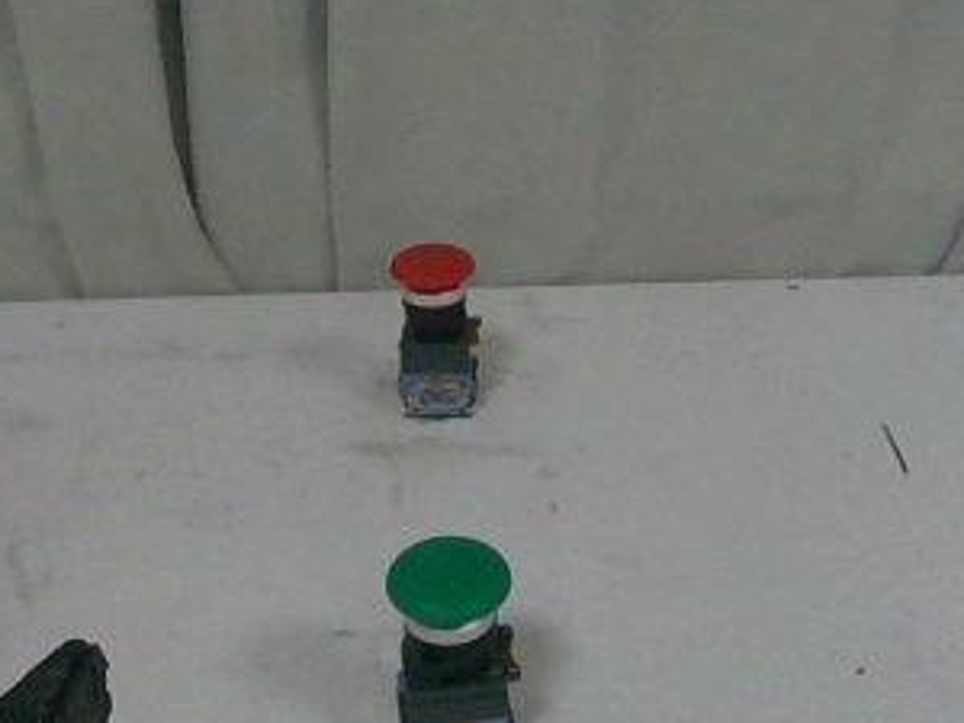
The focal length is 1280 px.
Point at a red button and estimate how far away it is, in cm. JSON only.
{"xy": [435, 265], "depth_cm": 57.2}
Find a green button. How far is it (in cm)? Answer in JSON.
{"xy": [451, 583], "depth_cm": 39.4}
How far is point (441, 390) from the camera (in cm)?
59.1
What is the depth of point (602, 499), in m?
0.547
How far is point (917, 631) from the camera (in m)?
0.474
